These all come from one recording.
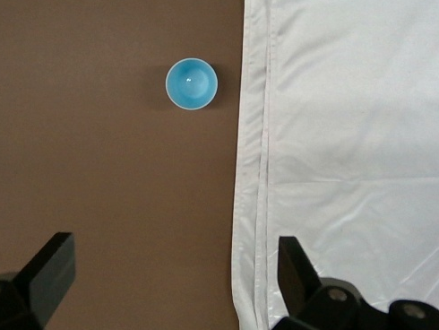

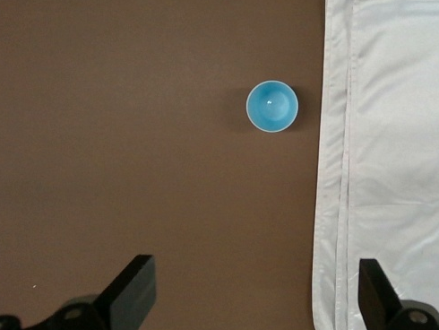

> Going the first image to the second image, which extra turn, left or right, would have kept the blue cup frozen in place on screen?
right
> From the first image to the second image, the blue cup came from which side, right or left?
left
